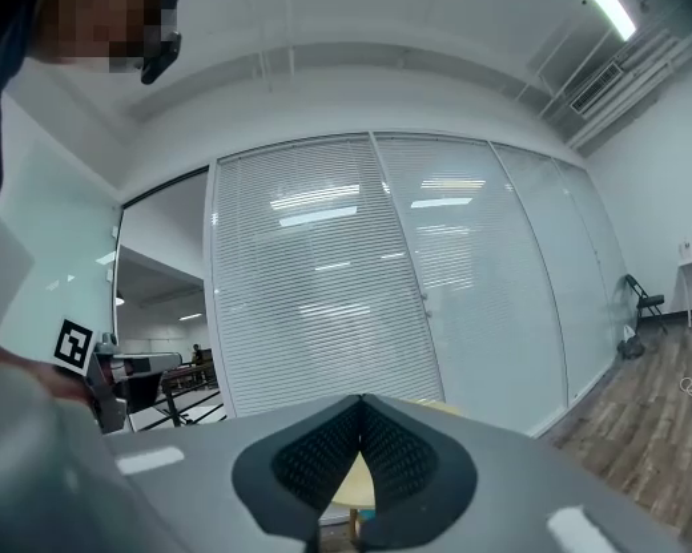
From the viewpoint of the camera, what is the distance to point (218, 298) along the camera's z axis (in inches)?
40.87

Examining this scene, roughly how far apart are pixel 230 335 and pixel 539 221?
2256mm

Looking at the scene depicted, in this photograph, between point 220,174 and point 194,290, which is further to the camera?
point 194,290

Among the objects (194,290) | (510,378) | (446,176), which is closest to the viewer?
(510,378)

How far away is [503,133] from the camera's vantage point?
1.388 metres

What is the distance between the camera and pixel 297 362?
0.953 metres

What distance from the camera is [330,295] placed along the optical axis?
103.5 cm

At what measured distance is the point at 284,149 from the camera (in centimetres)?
129.1

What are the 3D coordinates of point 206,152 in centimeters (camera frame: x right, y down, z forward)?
(-106.2, -96.6, 127.6)

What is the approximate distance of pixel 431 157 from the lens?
49.87 inches

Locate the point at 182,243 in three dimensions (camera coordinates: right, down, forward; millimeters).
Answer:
(-2616, -574, 2792)

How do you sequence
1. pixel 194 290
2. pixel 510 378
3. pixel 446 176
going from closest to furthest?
pixel 510 378 < pixel 446 176 < pixel 194 290

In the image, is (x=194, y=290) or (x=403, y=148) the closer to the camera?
(x=403, y=148)

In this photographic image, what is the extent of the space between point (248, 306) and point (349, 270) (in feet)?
1.899

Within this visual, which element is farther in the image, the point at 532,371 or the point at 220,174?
the point at 220,174

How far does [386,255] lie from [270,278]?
63.9 centimetres

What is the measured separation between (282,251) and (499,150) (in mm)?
1914

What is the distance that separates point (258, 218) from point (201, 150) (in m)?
0.889

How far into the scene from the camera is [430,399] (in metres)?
0.884

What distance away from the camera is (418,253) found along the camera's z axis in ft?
3.544

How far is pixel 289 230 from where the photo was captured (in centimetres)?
113.2

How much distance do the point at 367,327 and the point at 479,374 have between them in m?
0.703

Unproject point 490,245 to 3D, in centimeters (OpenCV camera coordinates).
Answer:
(90.9, -21.8, 110.1)
